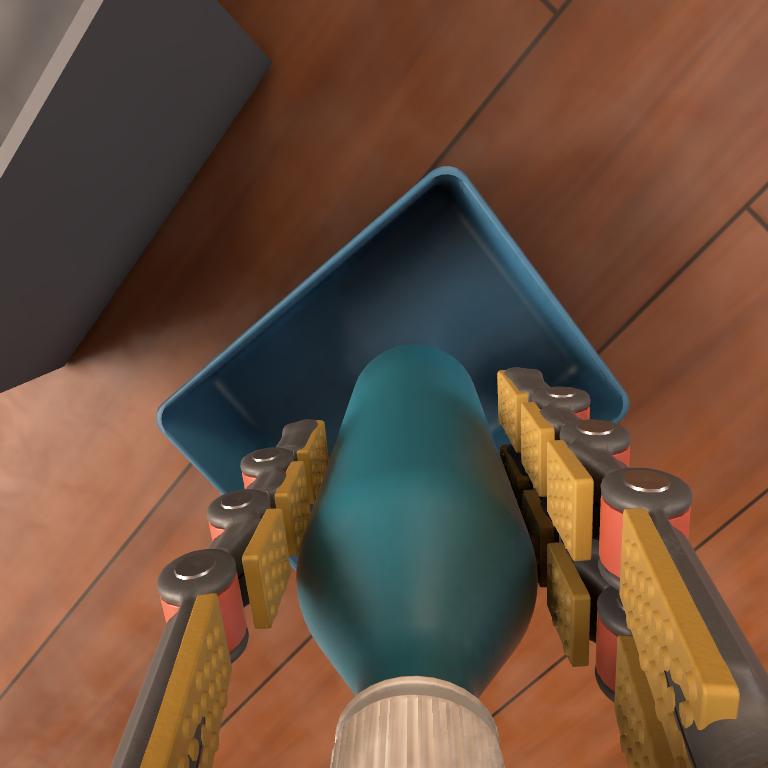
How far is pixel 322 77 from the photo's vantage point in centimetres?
26.5

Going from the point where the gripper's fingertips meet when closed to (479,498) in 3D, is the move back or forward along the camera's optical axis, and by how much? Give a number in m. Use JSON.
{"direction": "back", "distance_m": 0.042}

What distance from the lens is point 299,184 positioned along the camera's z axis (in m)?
0.280

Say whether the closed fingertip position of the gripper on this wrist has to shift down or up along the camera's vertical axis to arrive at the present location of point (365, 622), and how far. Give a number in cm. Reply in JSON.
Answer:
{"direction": "down", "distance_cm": 2.2}

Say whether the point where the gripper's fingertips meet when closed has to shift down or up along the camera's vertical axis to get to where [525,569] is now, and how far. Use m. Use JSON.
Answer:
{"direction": "down", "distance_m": 0.018}

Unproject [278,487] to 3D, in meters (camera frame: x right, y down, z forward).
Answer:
(-0.027, 0.026, 0.140)

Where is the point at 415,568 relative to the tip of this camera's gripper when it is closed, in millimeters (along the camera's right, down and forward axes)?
(-2, 13, -56)

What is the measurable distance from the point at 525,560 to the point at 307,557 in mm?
50

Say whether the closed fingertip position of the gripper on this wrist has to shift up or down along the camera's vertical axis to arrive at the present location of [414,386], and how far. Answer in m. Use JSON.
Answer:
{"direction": "up", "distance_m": 0.023}

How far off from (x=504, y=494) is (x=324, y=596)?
4.9cm

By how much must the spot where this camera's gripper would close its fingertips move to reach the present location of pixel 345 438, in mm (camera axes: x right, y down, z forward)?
(-21, -7, 4)

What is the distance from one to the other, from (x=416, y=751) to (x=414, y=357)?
167 millimetres

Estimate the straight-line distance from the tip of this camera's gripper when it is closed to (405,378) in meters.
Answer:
0.044

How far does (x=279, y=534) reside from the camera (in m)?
0.126

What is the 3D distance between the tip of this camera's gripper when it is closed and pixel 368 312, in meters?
0.142

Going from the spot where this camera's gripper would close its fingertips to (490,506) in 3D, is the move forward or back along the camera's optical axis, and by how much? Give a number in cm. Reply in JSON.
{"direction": "back", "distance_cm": 4.2}

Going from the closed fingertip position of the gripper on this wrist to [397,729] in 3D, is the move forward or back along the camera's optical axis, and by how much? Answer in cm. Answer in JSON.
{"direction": "back", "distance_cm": 8.5}

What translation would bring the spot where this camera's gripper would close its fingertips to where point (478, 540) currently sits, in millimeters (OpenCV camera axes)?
(11, 9, -49)

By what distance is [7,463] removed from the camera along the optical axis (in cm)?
33.5

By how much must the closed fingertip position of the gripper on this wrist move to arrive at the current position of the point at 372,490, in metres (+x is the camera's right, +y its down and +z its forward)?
(-0.011, 0.000, -0.042)
